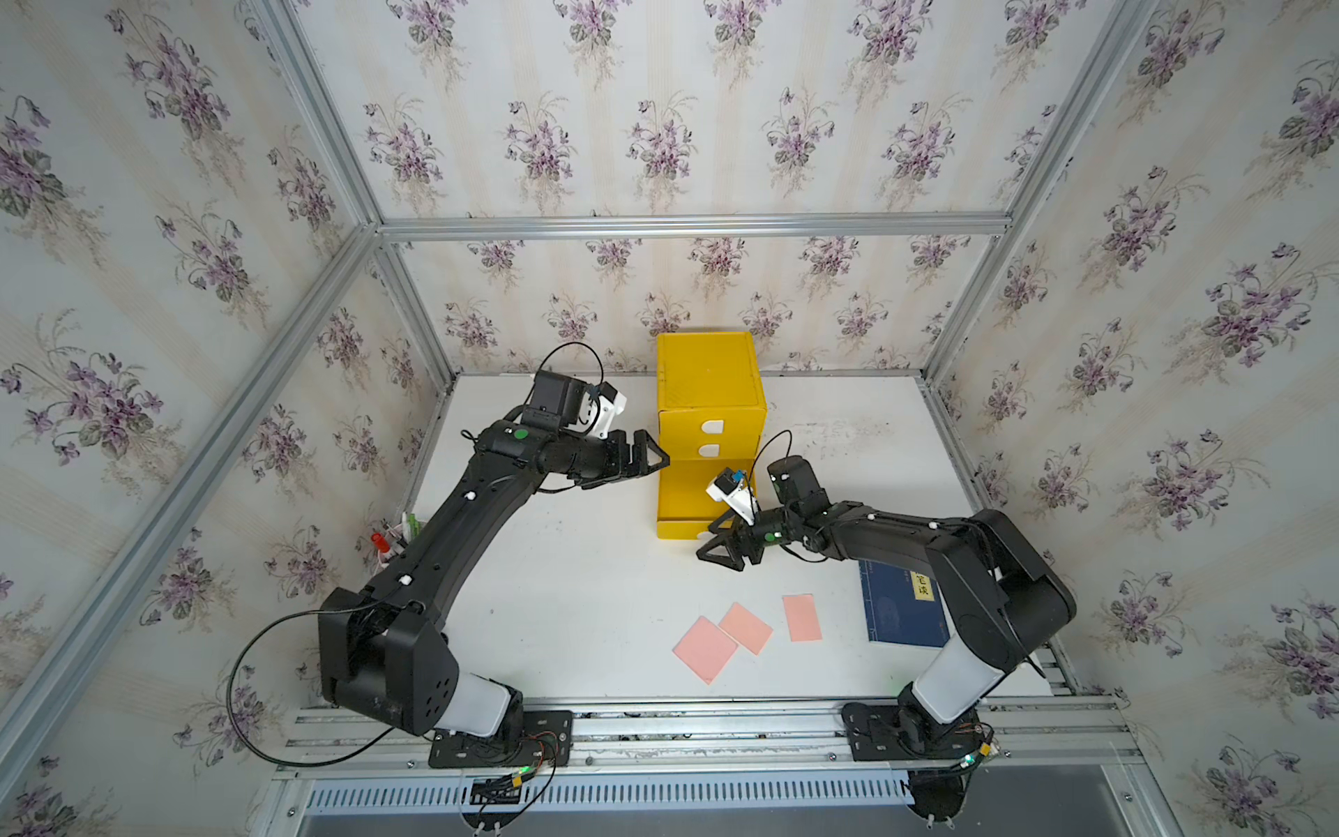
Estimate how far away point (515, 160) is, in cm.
89.1
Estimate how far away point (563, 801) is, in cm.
70.3
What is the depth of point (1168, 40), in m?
0.704
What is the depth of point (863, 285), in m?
1.106
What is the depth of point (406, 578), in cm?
43.8
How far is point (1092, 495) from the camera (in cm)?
84.2
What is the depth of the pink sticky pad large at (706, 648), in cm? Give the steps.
Actual size: about 8.2 cm
Edge pixels: (687, 630), (725, 665)
Size in pixels = sqrt((725 - 687)^2 + (665 - 630)^2) = 52 px
Focal length: about 510 px
Distance from the camera = focal length * actual size / size in pixels = 510 * 8.2 / 52 = 80.4 cm
